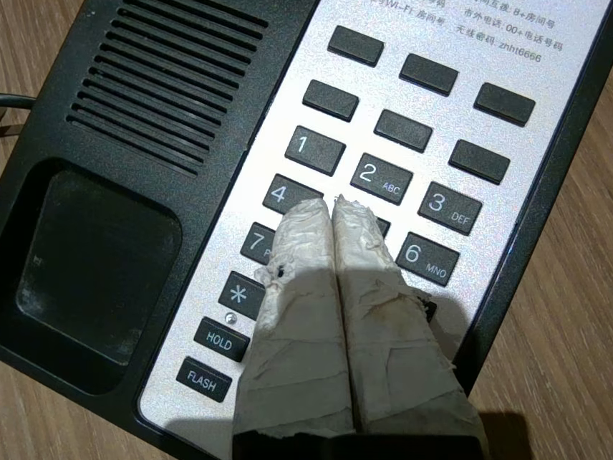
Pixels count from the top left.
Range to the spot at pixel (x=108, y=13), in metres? 0.141 m.
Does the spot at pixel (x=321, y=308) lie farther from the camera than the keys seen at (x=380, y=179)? No.
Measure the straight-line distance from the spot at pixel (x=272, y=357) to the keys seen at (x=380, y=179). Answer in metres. 0.065 m.
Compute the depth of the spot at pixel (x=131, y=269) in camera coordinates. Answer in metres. 0.141 m.
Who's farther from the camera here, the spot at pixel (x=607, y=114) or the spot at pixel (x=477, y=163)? The spot at pixel (x=607, y=114).
